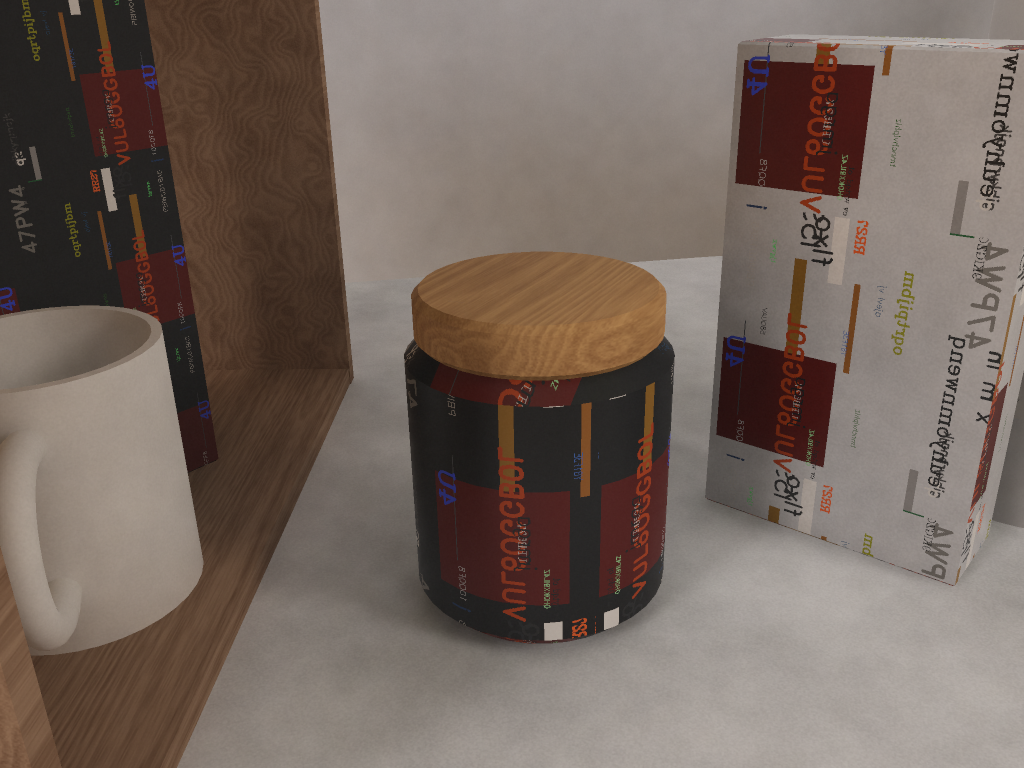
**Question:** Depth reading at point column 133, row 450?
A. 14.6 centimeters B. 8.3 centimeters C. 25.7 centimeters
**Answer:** C

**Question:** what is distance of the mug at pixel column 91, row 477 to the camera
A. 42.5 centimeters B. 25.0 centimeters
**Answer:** B

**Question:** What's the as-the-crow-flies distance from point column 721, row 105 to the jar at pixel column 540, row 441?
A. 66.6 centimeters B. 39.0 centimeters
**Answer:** A

